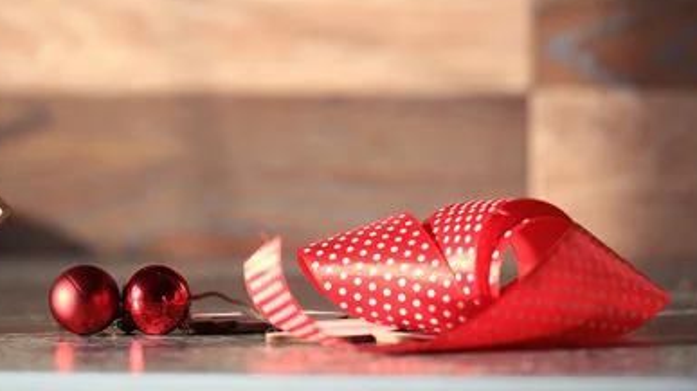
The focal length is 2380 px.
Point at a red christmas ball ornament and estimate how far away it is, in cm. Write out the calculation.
Pixel: (157, 300)
Edge pixels: (155, 334), (159, 265)
Apparent size = sqrt((159 - 155)**2 + (334 - 265)**2) = 69 px
Actual size ~ 3.0 cm
Depth = focal length * actual size / apparent size = 2380 * 3.0 / 69 = 103.5 cm
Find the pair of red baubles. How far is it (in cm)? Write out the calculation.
Pixel: (116, 305)
Edge pixels: (49, 300), (190, 300)
Apparent size = 190 - 49 = 141 px
Actual size ~ 6.1 cm
Depth = focal length * actual size / apparent size = 2380 * 6.1 / 141 = 103.0 cm
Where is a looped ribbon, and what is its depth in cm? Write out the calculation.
Pixel: (463, 281)
Edge pixels: (247, 278), (669, 296)
Apparent size = sqrt((669 - 247)**2 + (296 - 278)**2) = 422 px
Actual size ~ 18.0 cm
Depth = focal length * actual size / apparent size = 2380 * 18.0 / 422 = 101.5 cm
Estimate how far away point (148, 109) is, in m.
1.392
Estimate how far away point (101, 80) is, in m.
1.393
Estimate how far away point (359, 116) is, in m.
1.384
